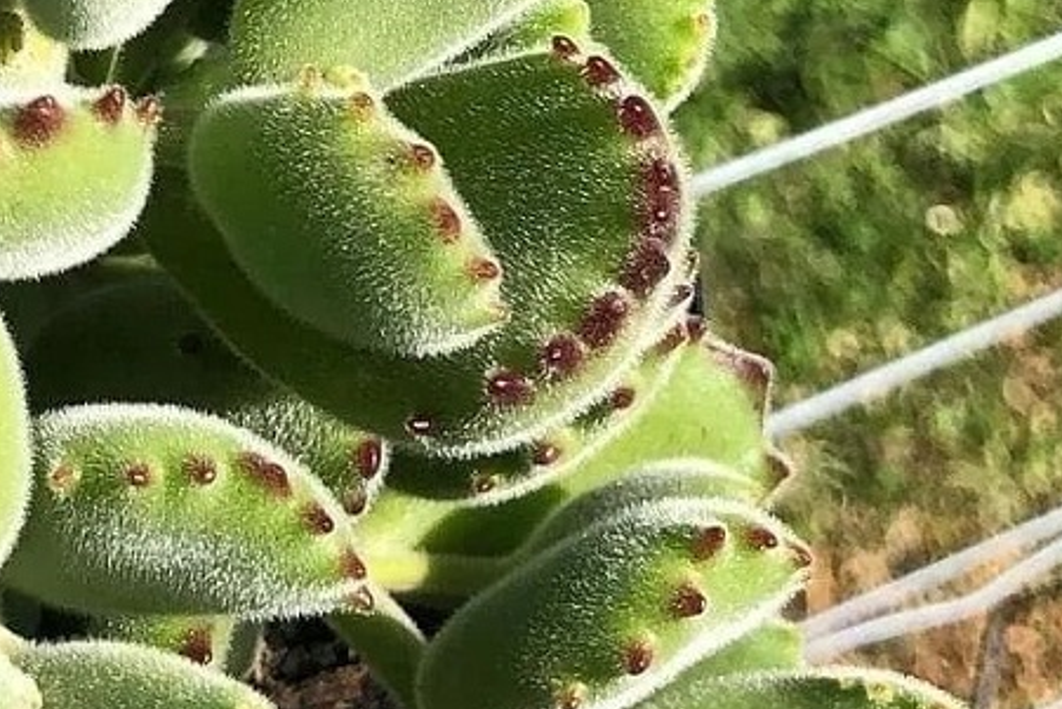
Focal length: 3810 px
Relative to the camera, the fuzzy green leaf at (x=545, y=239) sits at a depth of 41.2 centimeters.
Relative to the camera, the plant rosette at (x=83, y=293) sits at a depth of 46.1 centimeters.
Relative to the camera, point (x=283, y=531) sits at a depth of 41.7 centimeters.
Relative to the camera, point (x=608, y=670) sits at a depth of 42.3 centimeters.
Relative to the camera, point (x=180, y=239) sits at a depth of 44.1 centimeters.
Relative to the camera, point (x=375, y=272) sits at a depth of 40.7 centimeters.
